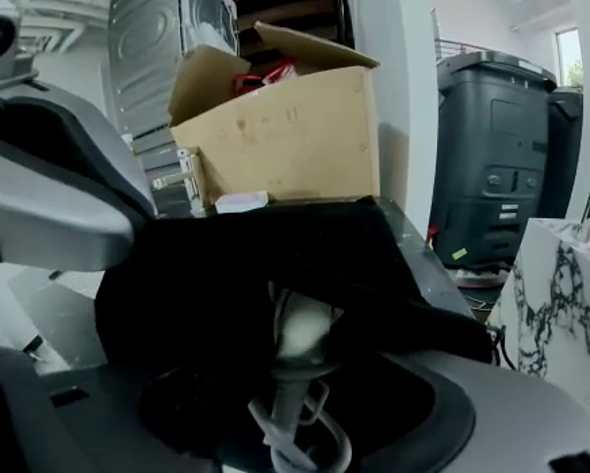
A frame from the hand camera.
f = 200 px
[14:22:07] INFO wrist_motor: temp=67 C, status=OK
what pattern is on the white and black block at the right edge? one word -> Marble
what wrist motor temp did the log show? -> 67 C
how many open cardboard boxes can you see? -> There's one open cardboard box.
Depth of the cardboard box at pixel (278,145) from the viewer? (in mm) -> approximately 448 millimetres
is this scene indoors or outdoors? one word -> Indoors
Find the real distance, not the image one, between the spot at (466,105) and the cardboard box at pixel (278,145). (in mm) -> approximately 744 millimetres
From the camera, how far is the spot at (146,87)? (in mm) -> approximately 678 millimetres
